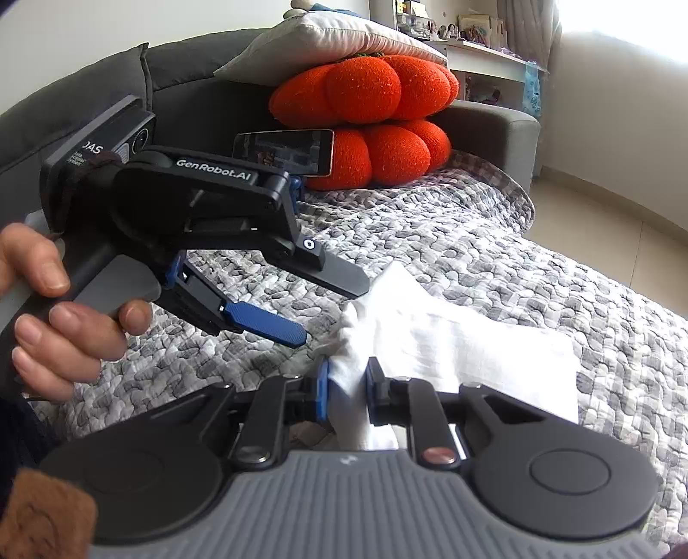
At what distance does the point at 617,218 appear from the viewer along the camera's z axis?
1.301m

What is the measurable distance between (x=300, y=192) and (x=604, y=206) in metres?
1.906

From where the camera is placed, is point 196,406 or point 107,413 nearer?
point 196,406

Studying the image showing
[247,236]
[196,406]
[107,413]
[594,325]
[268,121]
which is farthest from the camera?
[268,121]

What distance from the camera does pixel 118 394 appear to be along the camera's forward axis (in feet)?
0.683

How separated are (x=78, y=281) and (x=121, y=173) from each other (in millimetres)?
60

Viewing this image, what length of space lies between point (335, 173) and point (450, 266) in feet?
0.888

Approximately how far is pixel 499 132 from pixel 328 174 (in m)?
0.367

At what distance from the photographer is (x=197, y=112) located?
2.088 ft

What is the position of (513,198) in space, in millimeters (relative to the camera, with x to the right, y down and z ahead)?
(341, -175, 569)

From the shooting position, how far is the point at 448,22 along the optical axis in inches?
51.47

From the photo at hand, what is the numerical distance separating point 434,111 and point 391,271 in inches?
16.69

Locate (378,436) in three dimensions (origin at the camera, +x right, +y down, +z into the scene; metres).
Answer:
(0.014, 0.067, 0.130)

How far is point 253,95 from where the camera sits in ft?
2.214

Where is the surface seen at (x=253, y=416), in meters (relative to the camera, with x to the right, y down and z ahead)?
(-0.023, 0.033, 0.072)

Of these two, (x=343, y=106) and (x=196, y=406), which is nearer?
(x=196, y=406)

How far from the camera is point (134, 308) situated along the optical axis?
0.137 metres

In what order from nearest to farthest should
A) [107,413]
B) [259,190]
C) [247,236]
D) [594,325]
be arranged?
[259,190], [247,236], [107,413], [594,325]

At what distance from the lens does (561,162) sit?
62.49 inches

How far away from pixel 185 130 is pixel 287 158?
1.258ft

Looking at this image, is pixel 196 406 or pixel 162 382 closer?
pixel 196 406

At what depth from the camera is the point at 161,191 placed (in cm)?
11.8

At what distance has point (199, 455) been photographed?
5.3cm
